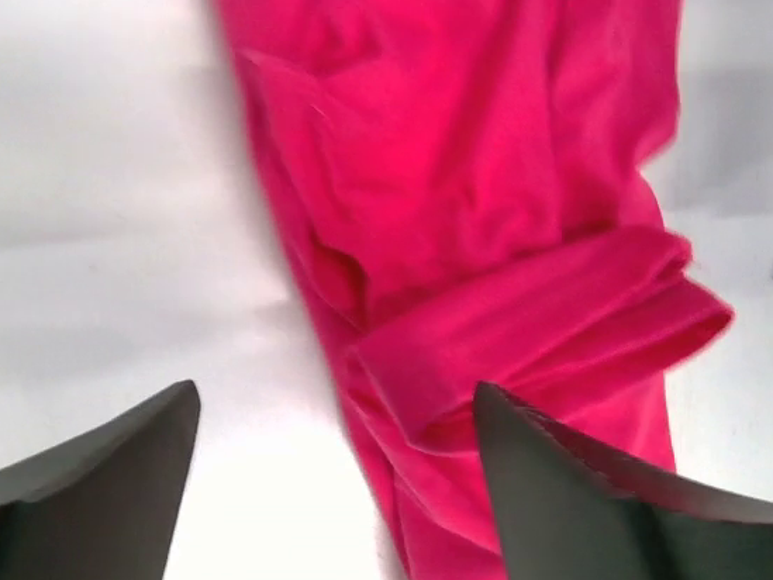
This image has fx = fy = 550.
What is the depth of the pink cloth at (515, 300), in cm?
20.4
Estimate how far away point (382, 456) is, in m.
0.222
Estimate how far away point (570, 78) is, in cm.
20.4
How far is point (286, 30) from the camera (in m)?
0.166
